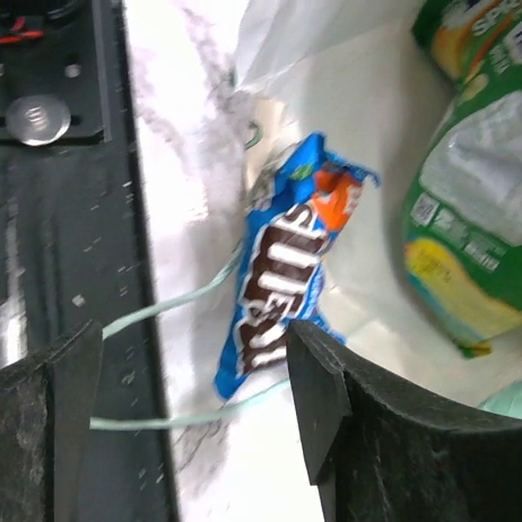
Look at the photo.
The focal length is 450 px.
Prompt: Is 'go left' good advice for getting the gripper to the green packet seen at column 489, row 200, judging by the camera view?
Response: no

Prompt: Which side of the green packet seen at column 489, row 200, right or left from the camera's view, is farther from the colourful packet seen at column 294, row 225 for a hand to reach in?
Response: right

